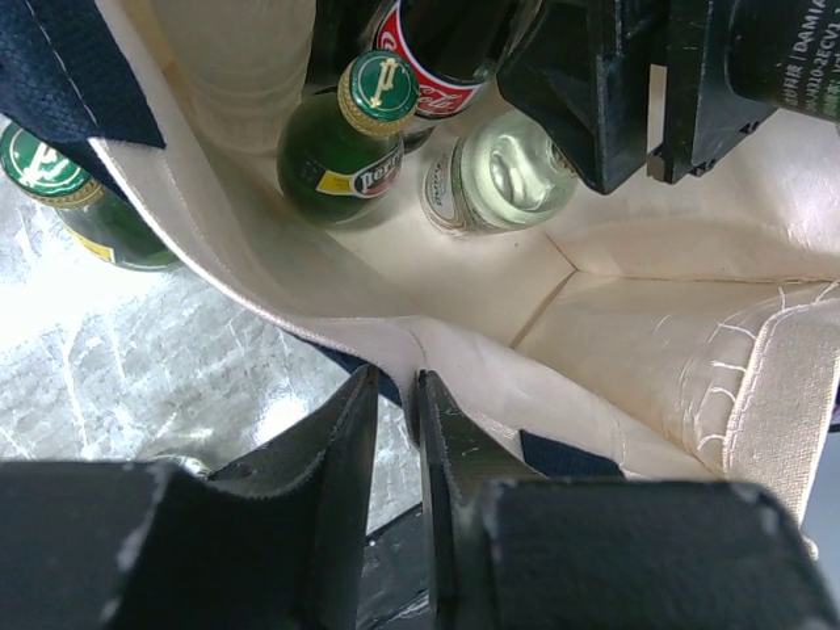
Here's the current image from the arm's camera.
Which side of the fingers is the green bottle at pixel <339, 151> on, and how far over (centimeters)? 3.0 centimeters left.
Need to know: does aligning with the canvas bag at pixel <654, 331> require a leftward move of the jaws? No.
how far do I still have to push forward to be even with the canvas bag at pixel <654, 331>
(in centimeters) 7.3 centimeters.
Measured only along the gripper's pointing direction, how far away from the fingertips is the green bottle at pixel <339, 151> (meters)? 0.118 meters.
